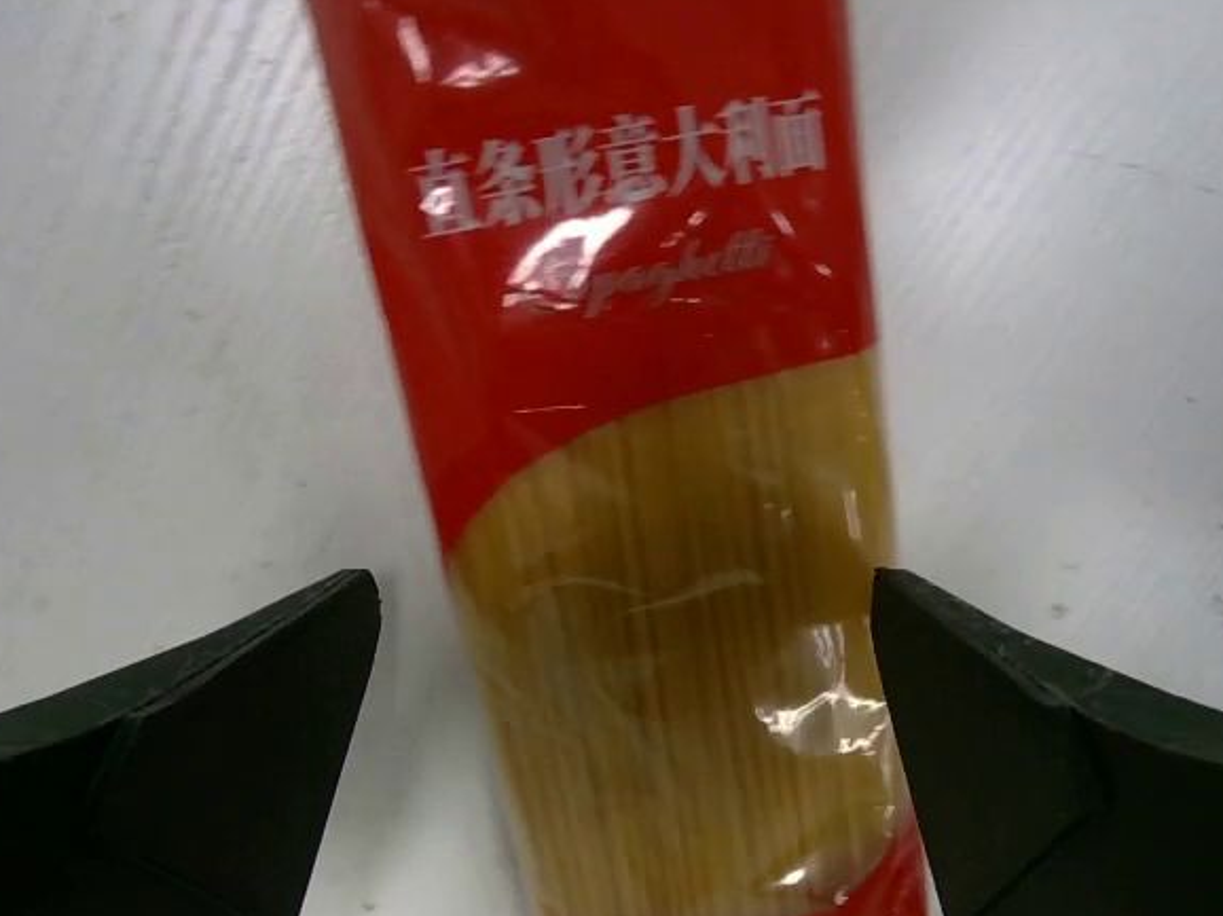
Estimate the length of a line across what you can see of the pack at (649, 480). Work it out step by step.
Actual size ≈ 7.9 cm
Opposite edges: (431, 501), (886, 459)
Apparent size = √((886 - 431)² + (501 - 459)²) = 457 px
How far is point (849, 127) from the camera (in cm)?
12.8
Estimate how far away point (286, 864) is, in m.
0.115
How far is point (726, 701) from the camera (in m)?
0.146
